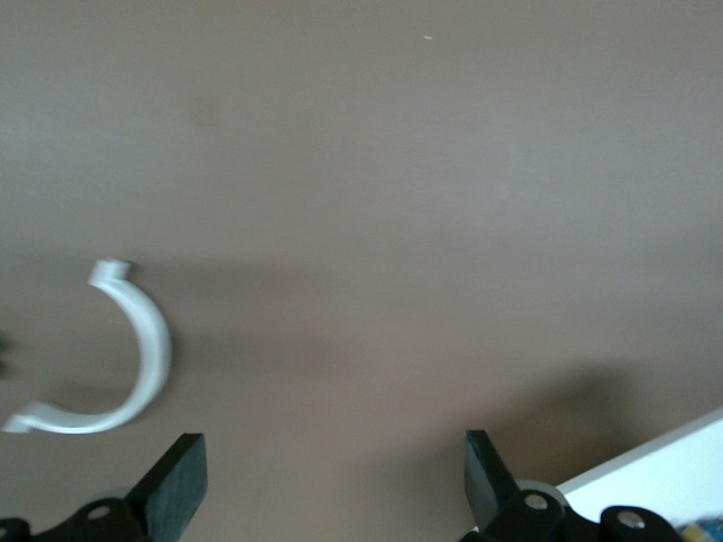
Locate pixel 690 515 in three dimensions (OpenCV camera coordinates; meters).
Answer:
(0.276, 0.203, 0.369)

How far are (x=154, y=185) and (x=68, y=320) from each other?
160 mm

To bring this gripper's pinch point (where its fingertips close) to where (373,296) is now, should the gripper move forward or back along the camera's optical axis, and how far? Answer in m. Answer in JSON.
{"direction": "forward", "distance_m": 0.272}

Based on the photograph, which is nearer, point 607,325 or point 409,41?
point 409,41

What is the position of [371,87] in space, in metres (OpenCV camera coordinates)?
(0.006, -0.176, 0.407)

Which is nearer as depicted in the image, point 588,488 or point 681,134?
point 588,488

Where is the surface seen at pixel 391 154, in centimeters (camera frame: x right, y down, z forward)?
(2.5, -11.6, 41.7)

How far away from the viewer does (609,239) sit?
43.7cm

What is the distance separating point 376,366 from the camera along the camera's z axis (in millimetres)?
447

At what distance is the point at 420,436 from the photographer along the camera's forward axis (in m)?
0.460

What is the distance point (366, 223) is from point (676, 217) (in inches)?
12.26

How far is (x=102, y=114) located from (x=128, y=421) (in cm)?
30.2

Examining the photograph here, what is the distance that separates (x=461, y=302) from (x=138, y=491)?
362mm

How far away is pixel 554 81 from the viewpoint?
0.412 m

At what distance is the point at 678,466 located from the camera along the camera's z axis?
1.081 feet

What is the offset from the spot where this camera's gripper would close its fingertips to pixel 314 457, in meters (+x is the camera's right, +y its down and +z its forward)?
(-0.043, 0.129, 0.295)

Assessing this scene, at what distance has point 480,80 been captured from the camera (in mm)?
410

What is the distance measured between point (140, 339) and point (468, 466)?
38.2cm

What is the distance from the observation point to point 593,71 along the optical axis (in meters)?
0.412

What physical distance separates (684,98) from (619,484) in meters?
0.361

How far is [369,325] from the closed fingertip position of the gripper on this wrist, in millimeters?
277

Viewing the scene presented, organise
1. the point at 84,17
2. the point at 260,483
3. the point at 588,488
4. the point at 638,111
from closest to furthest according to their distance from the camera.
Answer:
1. the point at 588,488
2. the point at 84,17
3. the point at 638,111
4. the point at 260,483

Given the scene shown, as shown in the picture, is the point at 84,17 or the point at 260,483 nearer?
the point at 84,17

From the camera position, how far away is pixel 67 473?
451mm

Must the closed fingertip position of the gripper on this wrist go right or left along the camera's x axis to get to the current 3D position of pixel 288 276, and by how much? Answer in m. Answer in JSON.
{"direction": "left", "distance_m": 0.065}

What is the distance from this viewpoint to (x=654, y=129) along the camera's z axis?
0.423m

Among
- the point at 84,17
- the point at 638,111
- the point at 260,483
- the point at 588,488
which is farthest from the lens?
the point at 260,483
